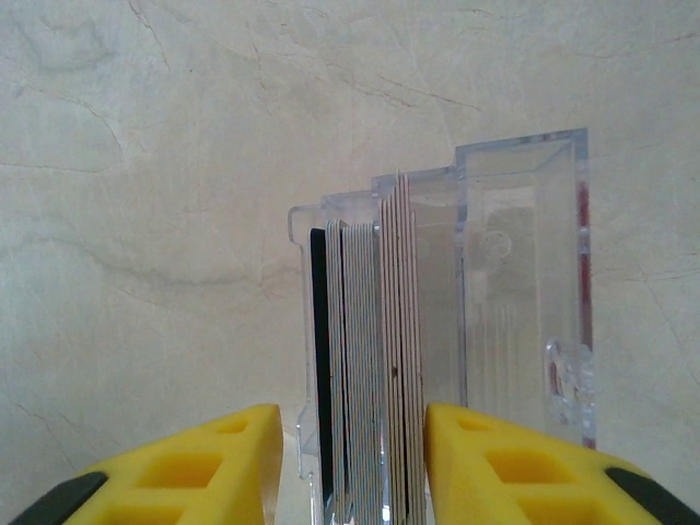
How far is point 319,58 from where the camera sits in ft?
0.652

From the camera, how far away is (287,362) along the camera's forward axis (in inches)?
8.27

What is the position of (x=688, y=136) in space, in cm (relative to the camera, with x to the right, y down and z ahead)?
(12.0, -4.5, 14.9)

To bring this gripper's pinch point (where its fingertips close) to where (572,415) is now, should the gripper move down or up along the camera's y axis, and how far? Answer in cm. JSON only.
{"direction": "down", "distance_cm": 2.3}

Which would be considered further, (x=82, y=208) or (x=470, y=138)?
(x=82, y=208)

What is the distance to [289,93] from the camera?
0.673 feet

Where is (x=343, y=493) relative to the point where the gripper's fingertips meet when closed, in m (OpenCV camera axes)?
(-0.002, 0.017, 0.003)

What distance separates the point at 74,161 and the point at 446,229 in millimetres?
228

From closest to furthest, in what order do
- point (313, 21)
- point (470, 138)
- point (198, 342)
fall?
point (470, 138) → point (313, 21) → point (198, 342)

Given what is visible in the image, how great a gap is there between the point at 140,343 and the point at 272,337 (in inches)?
3.46

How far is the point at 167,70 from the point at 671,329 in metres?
0.261

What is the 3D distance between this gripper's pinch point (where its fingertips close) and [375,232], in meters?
0.042

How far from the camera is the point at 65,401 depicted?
269 millimetres

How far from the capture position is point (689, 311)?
0.150 metres

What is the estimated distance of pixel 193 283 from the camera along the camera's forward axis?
229 mm

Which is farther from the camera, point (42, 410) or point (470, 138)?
point (42, 410)

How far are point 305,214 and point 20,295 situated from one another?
21.6 cm

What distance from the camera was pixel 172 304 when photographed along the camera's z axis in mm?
235

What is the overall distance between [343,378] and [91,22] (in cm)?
27.3

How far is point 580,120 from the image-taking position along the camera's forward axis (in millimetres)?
161

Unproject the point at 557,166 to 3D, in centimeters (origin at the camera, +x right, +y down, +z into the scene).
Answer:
(8.1, -3.7, 16.4)

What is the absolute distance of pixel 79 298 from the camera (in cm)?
26.2

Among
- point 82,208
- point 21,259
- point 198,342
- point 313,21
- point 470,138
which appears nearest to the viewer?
point 470,138

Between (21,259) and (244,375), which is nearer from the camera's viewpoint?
(244,375)

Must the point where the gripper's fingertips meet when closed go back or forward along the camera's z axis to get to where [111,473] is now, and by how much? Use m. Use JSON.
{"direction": "back", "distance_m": 0.029}

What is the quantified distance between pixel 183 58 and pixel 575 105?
7.58 inches

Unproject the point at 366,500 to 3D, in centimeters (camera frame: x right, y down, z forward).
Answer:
(0.5, 5.2, 9.4)
